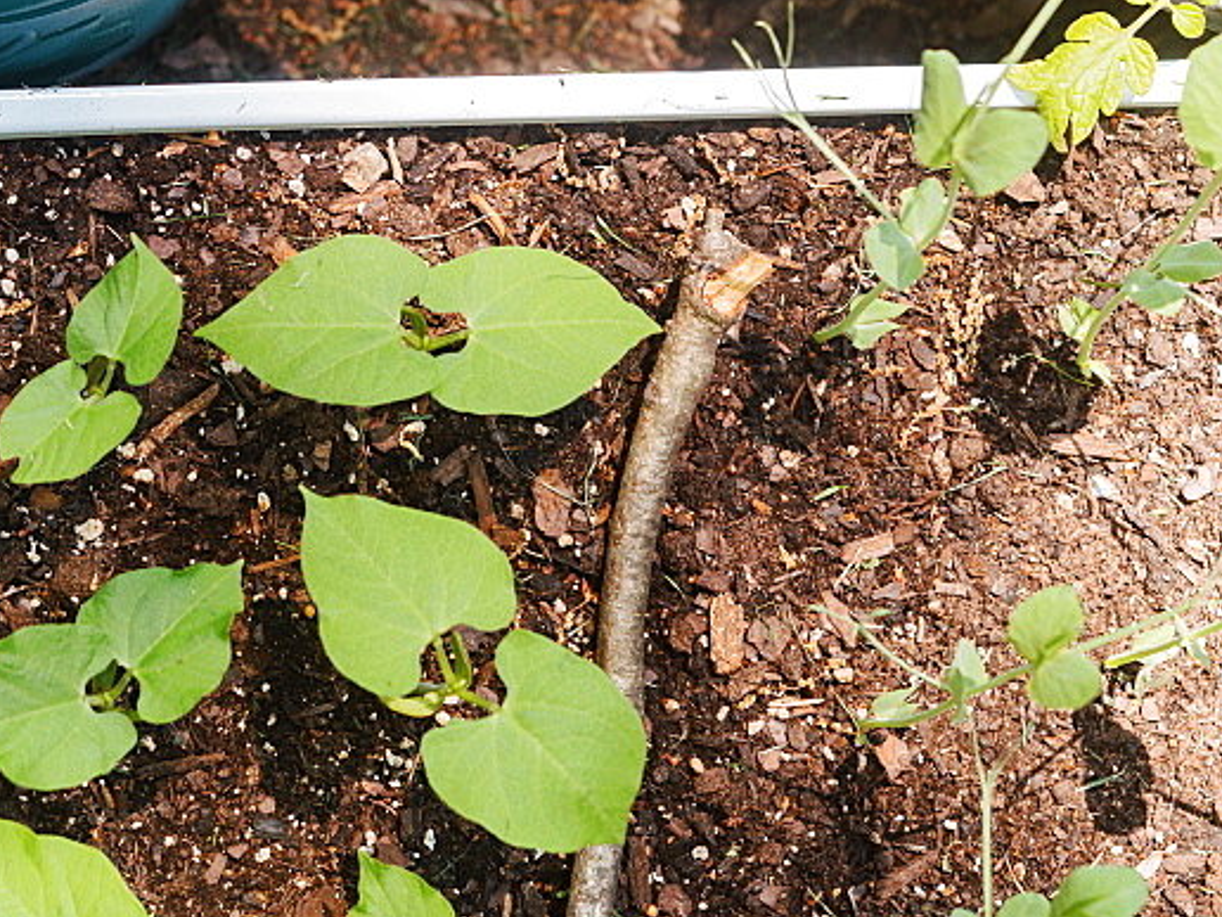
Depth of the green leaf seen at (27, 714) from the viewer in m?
0.864 m

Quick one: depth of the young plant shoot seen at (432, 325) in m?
0.929 m

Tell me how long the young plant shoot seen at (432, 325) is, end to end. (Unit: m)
0.174 m

